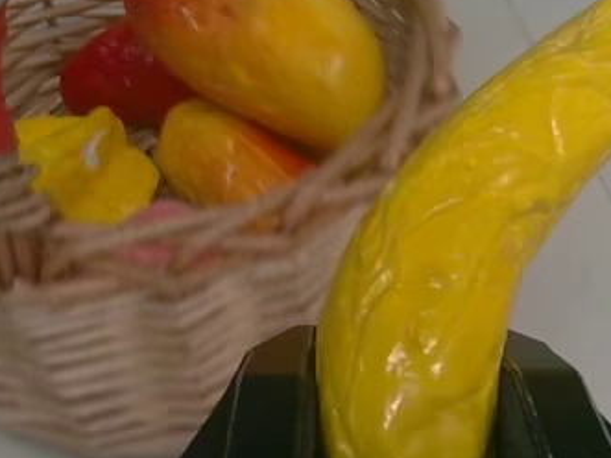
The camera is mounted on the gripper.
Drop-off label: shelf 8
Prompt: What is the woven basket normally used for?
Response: It is normally used for holding or carrying things.

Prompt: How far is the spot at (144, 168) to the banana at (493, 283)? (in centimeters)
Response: 19.9 centimetres

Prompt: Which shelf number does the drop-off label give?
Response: The label gives shelf 8.

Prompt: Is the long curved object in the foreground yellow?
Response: Yes, it is yellow.

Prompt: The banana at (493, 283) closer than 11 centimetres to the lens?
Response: yes

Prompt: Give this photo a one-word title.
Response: Fruit

